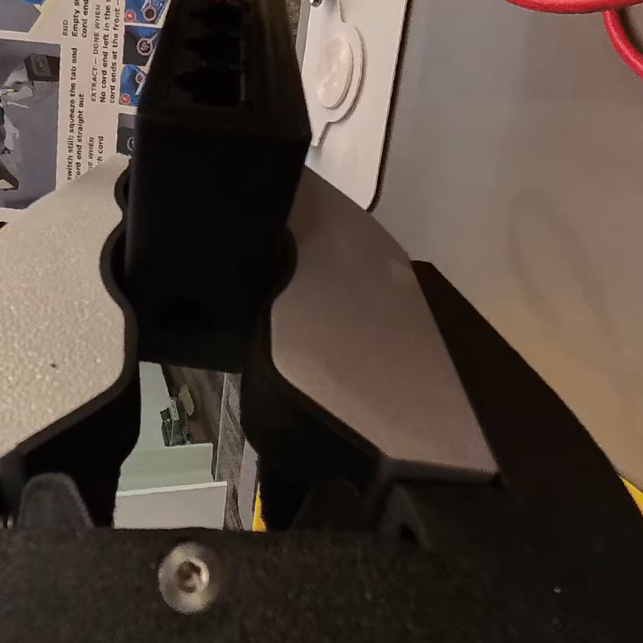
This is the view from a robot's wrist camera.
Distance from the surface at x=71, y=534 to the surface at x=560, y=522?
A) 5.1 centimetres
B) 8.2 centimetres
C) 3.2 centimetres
A)
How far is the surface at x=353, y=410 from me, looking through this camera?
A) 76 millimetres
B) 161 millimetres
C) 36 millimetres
A)
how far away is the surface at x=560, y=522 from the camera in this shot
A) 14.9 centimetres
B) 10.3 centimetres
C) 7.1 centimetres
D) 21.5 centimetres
C)
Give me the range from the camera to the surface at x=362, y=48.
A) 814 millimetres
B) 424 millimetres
B)
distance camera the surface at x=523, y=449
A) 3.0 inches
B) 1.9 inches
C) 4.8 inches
A)
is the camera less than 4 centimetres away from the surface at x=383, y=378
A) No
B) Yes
A)
